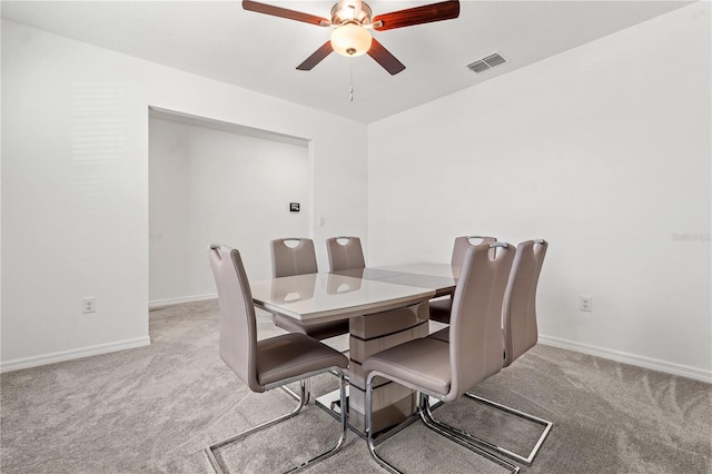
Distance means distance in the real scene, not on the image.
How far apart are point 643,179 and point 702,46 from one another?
0.94 meters

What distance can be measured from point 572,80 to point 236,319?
3.29m

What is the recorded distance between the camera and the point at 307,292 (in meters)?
1.54

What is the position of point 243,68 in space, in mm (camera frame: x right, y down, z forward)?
(-1094, -1633, 3174)

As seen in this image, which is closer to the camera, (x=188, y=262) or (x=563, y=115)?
(x=563, y=115)

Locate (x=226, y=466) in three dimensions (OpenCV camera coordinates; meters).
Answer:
(-0.56, 0.98, 1.40)

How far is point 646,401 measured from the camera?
6.42ft

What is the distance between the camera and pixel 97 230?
9.14 feet

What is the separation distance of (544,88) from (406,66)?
1286mm

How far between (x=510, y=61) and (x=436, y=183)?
4.65 feet

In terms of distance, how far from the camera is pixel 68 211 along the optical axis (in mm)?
2668

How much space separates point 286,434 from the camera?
164cm

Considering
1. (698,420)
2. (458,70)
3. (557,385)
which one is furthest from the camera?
(458,70)

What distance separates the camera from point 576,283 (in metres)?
2.84

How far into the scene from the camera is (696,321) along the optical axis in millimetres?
2293

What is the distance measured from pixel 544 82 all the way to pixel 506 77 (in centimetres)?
39

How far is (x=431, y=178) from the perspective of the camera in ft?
13.2

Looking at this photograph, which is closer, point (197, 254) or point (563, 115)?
point (563, 115)

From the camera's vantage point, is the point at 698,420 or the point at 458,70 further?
the point at 458,70

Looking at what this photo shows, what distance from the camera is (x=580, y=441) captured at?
1.57 m

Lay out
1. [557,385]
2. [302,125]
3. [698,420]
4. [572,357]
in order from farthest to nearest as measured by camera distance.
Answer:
1. [302,125]
2. [572,357]
3. [557,385]
4. [698,420]

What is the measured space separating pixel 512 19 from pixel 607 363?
8.90ft

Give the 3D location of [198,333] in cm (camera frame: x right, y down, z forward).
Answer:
(-159, 97, 330)
